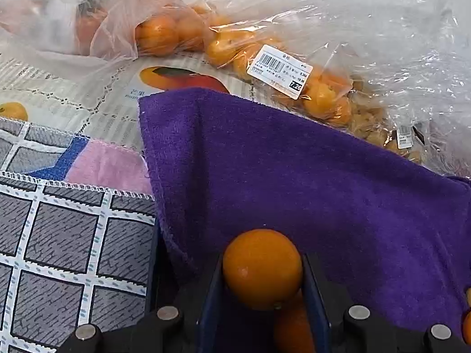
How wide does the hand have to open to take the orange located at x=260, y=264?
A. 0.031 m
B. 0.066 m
A.
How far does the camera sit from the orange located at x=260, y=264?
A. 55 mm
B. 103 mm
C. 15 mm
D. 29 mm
B.
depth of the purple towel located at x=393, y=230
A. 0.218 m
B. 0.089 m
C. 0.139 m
A.
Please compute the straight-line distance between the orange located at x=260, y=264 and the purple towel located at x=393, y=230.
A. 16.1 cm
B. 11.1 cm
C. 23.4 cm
A.
